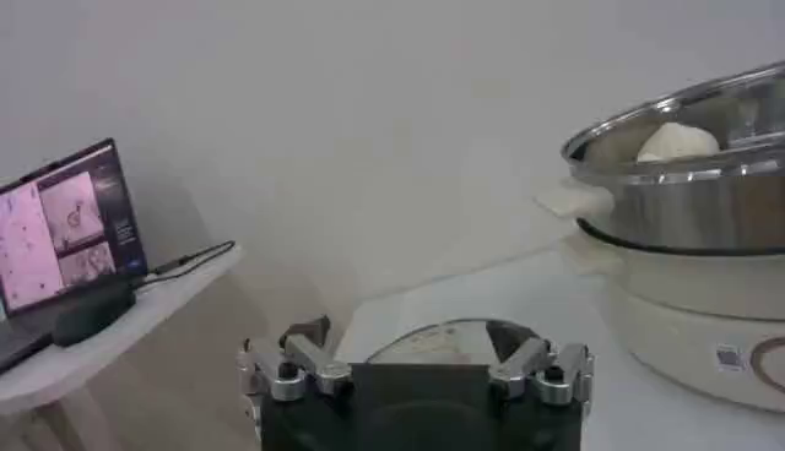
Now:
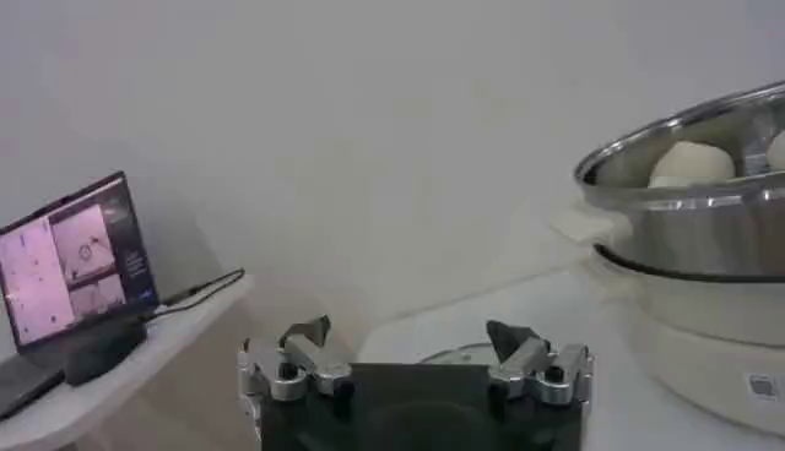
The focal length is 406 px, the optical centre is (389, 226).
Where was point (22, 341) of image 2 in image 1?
[11, 306]
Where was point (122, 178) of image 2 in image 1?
[111, 145]
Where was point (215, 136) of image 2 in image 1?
[207, 106]
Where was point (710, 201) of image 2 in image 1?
[691, 176]
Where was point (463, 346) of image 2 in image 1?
[449, 320]
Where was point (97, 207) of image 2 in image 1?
[86, 174]
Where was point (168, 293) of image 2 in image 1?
[158, 262]
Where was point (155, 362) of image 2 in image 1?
[143, 326]
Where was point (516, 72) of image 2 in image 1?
[512, 51]
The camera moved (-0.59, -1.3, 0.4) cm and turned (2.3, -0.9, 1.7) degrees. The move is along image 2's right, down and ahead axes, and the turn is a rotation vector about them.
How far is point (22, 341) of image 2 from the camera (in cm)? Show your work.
Same point in image 1: (11, 306)
Lens distortion: small
Corrected for the turn = (11, 306) rotated by (-2.3, 0.9, -1.7) degrees = (22, 333)
Disparity in y = 333 − 341 = -8 px, too small to triangulate
Depth by eye ≈ 77.6 cm
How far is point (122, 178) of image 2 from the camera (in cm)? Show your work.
Same point in image 1: (111, 145)
Lens distortion: small
Corrected for the turn = (111, 145) rotated by (-2.3, 0.9, -1.7) degrees = (120, 171)
Disparity in y = 171 − 178 = -7 px, too small to triangulate
Depth by eye ≈ 71.2 cm
